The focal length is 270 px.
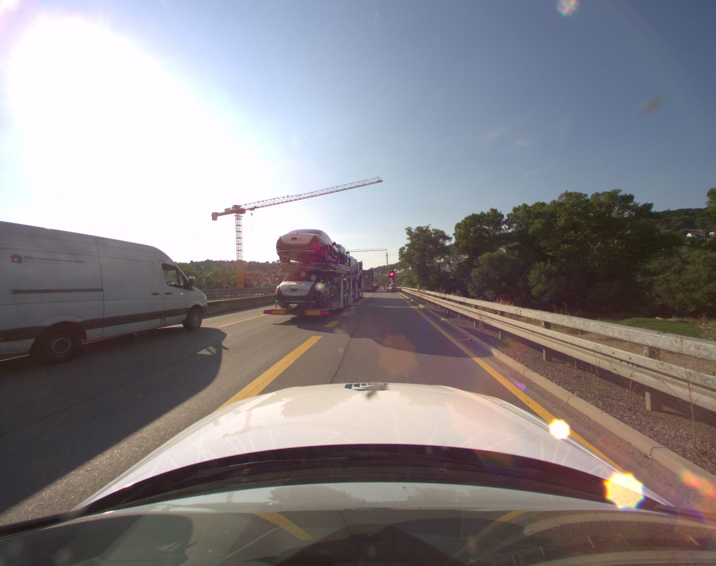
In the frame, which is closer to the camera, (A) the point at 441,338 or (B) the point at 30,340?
(B) the point at 30,340

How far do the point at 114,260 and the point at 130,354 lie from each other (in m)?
2.25

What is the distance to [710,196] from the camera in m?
62.0

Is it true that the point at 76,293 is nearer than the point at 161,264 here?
Yes

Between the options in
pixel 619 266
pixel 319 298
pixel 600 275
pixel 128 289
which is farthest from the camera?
pixel 600 275

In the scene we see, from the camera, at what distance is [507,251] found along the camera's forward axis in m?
79.1

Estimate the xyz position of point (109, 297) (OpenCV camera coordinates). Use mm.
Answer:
(-5717, 365, 6044)

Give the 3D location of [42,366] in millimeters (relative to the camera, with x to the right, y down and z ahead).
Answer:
(-5834, 1527, 4873)

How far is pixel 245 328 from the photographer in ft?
29.7

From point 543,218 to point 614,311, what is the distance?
2730 centimetres

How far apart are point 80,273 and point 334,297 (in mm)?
9188

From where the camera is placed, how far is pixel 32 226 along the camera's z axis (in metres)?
4.99

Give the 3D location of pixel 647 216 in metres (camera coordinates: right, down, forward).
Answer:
(68.69, -15.46, 64.66)

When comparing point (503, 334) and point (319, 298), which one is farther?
point (319, 298)

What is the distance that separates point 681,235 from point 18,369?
10397 cm

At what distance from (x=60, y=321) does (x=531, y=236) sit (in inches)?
3422

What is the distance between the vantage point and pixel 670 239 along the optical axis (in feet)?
206

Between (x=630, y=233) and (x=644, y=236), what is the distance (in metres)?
9.95

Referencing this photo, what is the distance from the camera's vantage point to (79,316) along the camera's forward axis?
545 centimetres

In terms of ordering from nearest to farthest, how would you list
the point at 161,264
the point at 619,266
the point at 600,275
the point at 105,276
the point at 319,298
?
the point at 105,276
the point at 161,264
the point at 319,298
the point at 619,266
the point at 600,275

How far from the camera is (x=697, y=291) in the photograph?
49.2 meters

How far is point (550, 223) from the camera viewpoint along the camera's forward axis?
7167 cm

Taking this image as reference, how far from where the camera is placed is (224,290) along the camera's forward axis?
28978 mm
